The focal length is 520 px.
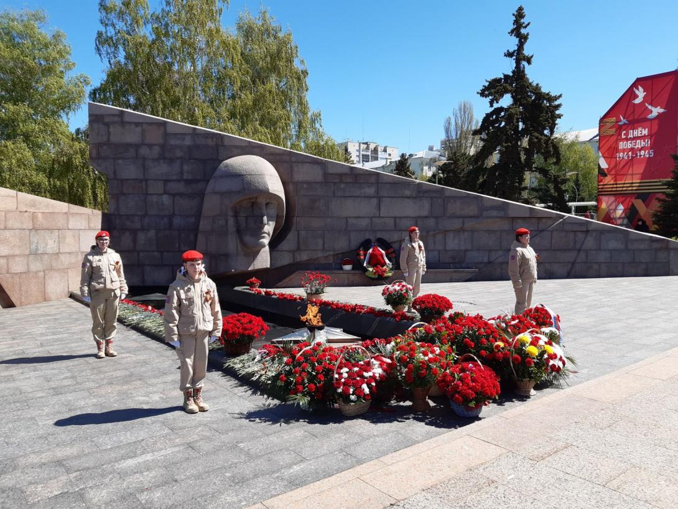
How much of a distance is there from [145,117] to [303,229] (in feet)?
18.5

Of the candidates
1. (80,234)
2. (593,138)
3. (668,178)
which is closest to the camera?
(80,234)

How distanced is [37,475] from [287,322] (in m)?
7.32

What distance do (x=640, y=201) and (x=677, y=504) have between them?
33.5 m

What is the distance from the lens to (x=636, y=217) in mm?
32219

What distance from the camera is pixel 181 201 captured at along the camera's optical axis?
15.2 meters

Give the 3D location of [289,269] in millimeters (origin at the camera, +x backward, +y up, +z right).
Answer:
(-15836, -449, -1519)

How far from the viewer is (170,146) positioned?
1508 cm

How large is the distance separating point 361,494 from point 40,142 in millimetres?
26589

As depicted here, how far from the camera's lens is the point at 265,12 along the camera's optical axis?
30.0 metres

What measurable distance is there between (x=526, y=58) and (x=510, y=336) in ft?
89.5

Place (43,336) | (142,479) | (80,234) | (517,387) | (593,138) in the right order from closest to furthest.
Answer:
1. (142,479)
2. (517,387)
3. (43,336)
4. (80,234)
5. (593,138)

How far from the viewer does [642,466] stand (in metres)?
3.80

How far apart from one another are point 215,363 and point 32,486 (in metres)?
3.54

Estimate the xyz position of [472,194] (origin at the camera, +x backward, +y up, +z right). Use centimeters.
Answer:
(-1645, 192, 426)

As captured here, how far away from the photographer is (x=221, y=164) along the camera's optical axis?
571 inches

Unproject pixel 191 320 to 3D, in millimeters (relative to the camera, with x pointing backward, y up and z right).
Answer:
(-5285, -673, -1508)

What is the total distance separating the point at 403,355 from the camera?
5293mm

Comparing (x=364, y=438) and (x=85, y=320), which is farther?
(x=85, y=320)

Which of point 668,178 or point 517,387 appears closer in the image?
point 517,387

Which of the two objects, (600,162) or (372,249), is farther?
(600,162)

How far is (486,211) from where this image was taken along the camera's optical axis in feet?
53.6

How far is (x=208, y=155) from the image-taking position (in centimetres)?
1514
